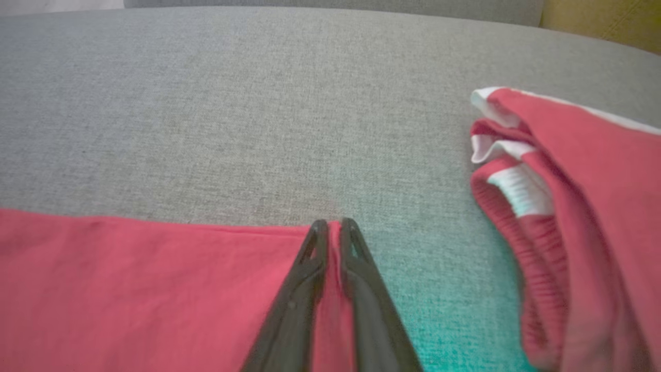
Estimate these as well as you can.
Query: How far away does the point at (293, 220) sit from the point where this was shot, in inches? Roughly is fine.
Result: 4 in
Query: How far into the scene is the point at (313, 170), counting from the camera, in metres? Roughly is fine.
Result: 0.12 m
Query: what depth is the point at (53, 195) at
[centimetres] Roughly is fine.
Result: 11 cm
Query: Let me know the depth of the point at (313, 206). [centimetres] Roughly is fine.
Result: 11 cm
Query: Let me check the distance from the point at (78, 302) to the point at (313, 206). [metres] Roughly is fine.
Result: 0.10 m
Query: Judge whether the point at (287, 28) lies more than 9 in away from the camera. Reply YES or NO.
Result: NO
